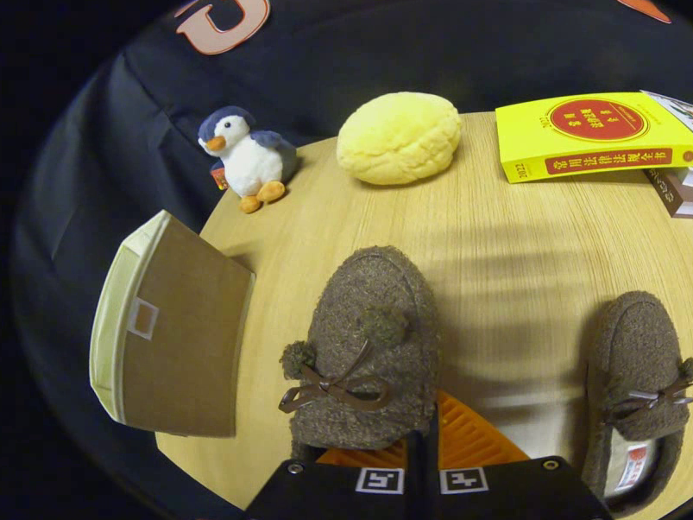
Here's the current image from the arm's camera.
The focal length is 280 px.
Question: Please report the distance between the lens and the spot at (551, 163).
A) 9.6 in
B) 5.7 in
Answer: A)

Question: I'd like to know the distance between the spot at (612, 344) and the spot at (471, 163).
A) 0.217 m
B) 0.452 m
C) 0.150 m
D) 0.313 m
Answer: D)

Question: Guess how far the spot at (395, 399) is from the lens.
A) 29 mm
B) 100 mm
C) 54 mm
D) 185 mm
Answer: B)

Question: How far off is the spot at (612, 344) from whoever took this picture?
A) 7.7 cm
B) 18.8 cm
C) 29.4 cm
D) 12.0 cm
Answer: D)

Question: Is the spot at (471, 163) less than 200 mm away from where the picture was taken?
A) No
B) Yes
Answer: A)

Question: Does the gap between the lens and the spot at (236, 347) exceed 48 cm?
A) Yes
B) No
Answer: B)

